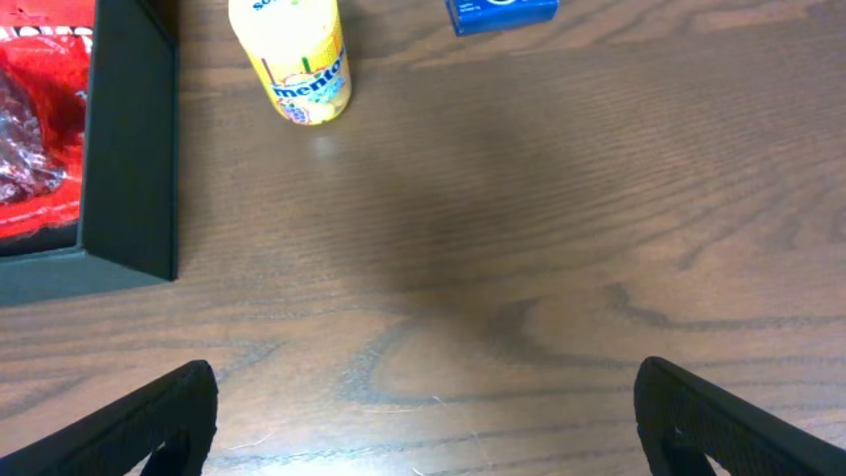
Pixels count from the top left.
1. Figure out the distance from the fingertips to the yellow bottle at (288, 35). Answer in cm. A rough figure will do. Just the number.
20
